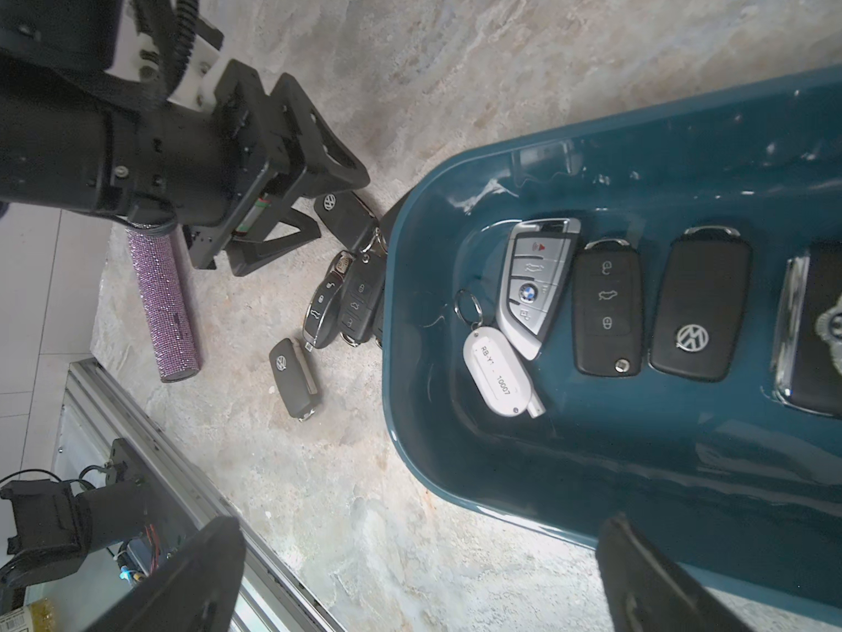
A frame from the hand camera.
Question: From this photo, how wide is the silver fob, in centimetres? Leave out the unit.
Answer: 3.6

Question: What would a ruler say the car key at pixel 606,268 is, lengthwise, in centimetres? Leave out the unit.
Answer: 6.9

